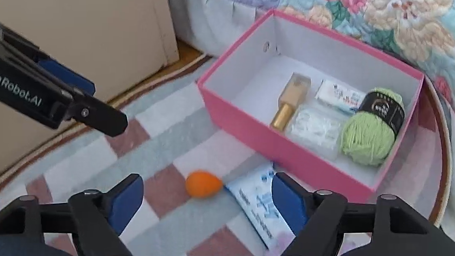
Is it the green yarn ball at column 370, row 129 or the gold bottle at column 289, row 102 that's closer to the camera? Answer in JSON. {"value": "green yarn ball"}
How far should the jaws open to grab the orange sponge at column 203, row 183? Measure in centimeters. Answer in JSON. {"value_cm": 5.3}
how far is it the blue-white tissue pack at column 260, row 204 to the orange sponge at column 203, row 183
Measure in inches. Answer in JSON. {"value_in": 3.2}
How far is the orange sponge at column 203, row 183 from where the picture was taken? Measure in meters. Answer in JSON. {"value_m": 0.393}
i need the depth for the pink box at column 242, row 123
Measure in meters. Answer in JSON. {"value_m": 0.401}
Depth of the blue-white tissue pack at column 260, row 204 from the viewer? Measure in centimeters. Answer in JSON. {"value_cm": 37.8}
